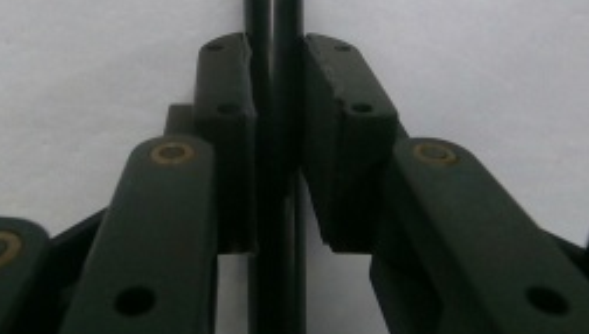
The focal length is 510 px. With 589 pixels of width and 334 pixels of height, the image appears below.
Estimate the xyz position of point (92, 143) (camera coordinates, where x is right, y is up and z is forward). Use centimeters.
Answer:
(-4.2, 0.5, 10.0)

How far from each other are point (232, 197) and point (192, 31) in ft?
0.13

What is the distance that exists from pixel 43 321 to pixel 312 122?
0.05 meters

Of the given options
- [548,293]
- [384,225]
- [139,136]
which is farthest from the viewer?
[139,136]

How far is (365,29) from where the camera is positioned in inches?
4.18

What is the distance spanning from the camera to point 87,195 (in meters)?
0.10

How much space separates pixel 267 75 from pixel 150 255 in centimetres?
4.4

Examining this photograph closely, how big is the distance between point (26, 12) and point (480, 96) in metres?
0.10

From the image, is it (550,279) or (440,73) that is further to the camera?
(440,73)

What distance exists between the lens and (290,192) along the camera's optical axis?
92mm

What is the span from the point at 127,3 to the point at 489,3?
0.08 meters

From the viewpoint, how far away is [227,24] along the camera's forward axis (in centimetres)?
10.2

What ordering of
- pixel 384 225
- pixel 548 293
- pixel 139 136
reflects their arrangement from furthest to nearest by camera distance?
pixel 139 136, pixel 384 225, pixel 548 293

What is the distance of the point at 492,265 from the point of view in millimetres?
57

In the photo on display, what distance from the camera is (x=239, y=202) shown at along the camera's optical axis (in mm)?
80

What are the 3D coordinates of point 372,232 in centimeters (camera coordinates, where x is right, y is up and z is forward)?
(1.2, -1.1, 8.6)

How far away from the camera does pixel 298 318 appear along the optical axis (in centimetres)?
9.8

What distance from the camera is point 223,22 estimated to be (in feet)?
0.33

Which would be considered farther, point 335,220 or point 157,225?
point 335,220

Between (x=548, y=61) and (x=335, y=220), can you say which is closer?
(x=335, y=220)

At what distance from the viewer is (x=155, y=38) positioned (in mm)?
100

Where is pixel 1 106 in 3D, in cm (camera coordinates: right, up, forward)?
(-6.0, 1.2, 9.7)

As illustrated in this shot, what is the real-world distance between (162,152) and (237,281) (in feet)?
0.13
